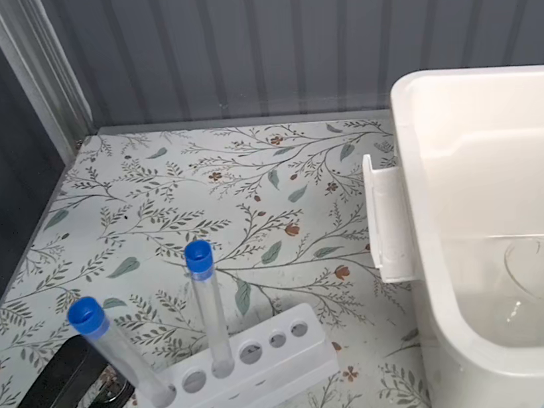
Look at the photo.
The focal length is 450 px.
[request] Which of the two, the spot at (110,50) or the spot at (521,308), is further from the camera?
[reply] The spot at (110,50) is more distant.
[request] For the spot at (220,64) and the spot at (510,202), how much farther from the camera is the first?
[reply] About 0.197 meters further away.
[request] What's the 3D distance the spot at (110,50) to the spot at (540,185)?
[reply] roughly 0.533 meters
[request] Tell me if the spot at (401,354) is nearer to the camera than 0.5 meters. Reply YES or NO.
[reply] YES
[request] Camera-to-spot at (540,185) range?
[reply] It's 0.394 meters away.
